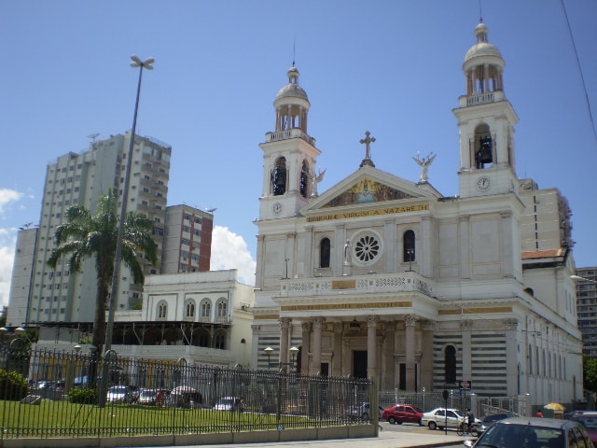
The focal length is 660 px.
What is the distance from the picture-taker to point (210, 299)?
6153 centimetres

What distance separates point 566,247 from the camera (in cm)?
6625

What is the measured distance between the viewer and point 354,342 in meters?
46.3

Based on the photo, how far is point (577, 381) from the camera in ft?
218

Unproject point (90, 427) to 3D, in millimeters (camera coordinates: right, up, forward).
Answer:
(-5379, -5258, 17125)

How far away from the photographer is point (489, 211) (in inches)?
1742

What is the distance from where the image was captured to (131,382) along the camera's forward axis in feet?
64.7

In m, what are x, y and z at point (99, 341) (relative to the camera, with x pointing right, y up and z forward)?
(-10.50, -6.17, 34.84)

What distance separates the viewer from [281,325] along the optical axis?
148ft

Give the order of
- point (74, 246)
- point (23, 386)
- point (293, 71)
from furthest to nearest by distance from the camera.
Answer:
point (293, 71), point (74, 246), point (23, 386)

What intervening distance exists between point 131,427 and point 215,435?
313 centimetres

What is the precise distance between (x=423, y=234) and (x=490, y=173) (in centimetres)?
615

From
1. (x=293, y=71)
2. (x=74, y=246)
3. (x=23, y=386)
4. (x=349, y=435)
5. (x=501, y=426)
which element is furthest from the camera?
(x=293, y=71)

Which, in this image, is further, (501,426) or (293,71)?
(293,71)

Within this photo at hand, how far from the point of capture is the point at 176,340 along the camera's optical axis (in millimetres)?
59281

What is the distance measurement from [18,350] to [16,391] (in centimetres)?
121

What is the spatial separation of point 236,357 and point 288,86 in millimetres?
24081

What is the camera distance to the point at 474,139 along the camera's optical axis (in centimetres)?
4669

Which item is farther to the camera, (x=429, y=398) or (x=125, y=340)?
(x=125, y=340)

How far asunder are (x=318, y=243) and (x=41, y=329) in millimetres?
28067

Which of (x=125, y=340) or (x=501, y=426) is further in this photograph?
(x=125, y=340)

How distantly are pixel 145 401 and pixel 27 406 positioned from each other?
12.1ft

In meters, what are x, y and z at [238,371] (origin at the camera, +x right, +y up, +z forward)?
(-2.03, -4.96, 22.30)
